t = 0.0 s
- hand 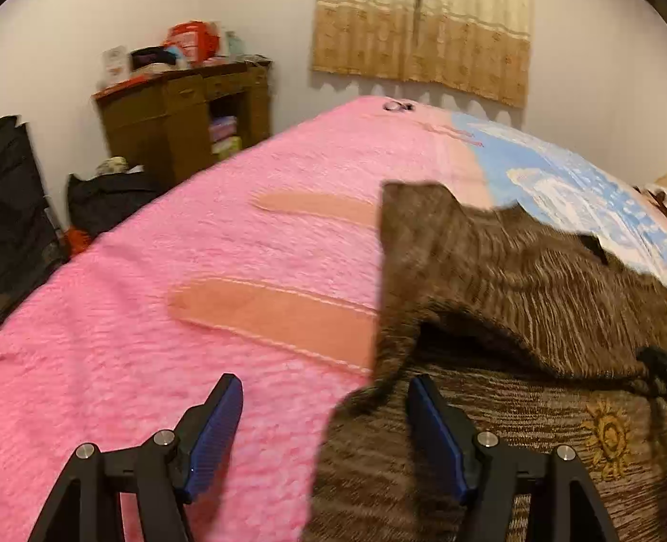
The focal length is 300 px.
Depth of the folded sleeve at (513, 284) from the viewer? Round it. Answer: 16 centimeters
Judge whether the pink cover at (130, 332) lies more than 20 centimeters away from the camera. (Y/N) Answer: N
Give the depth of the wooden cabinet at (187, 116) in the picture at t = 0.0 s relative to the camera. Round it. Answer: 121 centimeters
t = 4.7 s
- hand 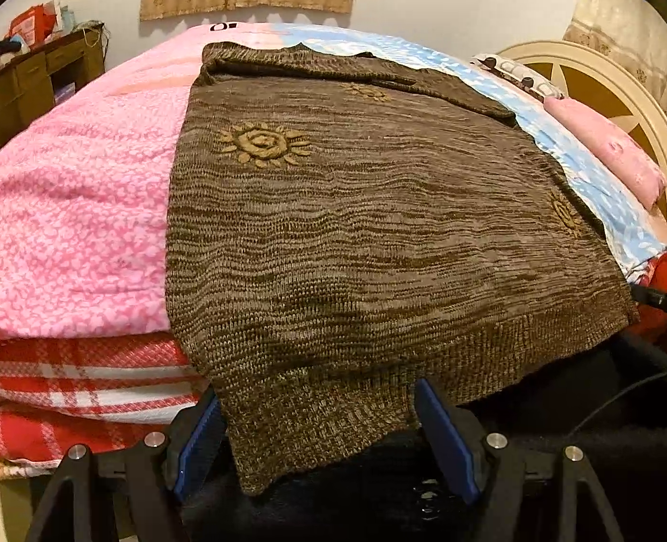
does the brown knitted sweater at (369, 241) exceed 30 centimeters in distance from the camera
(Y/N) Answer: N
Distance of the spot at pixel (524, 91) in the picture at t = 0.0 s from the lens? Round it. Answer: 134 centimeters
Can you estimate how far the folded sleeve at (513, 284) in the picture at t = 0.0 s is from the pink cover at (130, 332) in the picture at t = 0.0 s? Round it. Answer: 22 centimeters
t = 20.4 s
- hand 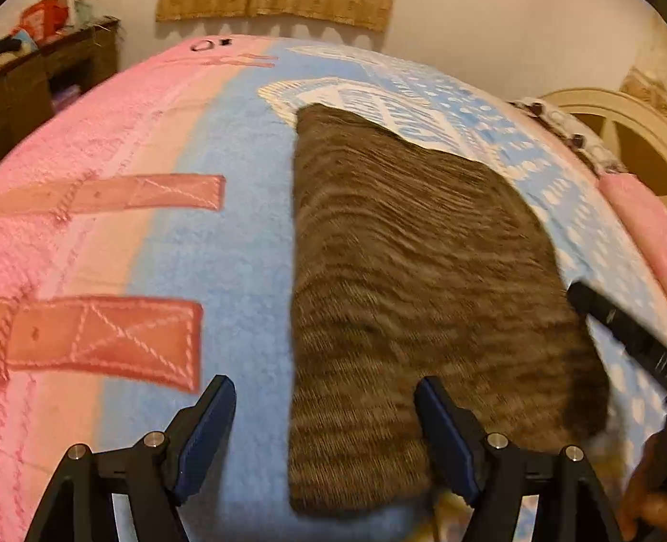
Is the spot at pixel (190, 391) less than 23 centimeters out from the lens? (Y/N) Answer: Y
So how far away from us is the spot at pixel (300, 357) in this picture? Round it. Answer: 12 centimeters
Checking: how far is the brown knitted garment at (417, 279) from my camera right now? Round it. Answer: 16 centimeters
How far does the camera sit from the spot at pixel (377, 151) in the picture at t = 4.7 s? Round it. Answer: 17 centimeters
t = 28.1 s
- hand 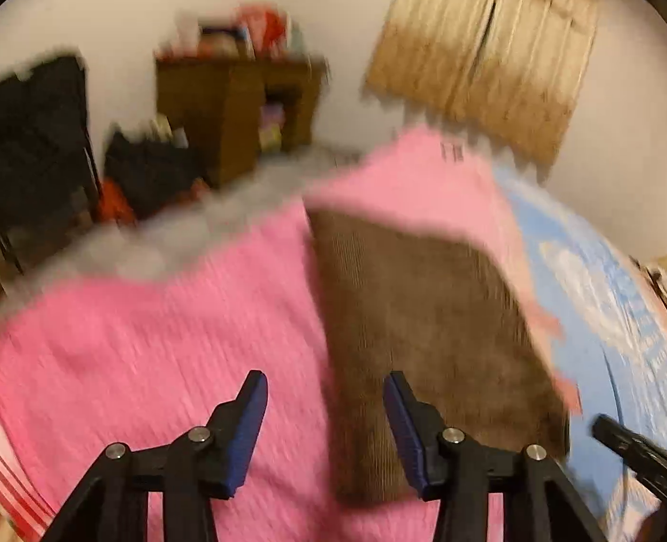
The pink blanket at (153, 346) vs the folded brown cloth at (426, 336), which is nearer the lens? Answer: the pink blanket
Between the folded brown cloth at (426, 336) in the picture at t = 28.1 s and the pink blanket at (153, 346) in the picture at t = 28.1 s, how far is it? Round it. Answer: 18 centimeters
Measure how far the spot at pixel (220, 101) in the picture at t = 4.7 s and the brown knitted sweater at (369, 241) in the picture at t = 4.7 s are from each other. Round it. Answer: 15 centimeters
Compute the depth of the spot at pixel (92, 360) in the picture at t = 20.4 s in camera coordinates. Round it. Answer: 10 centimeters
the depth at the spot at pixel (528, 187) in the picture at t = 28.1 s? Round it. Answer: 102 centimeters
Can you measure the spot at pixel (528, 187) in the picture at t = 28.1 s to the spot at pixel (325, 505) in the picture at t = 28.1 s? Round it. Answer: 133 centimeters
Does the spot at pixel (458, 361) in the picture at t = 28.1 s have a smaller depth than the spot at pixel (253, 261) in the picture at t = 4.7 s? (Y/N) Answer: N
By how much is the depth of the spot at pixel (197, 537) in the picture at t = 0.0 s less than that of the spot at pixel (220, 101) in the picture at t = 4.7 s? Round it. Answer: 12 centimeters
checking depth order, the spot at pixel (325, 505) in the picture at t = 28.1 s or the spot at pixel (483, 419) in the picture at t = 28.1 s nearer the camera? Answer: the spot at pixel (325, 505) in the picture at t = 28.1 s
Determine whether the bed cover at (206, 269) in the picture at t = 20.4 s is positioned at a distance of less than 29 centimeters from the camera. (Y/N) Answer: Y
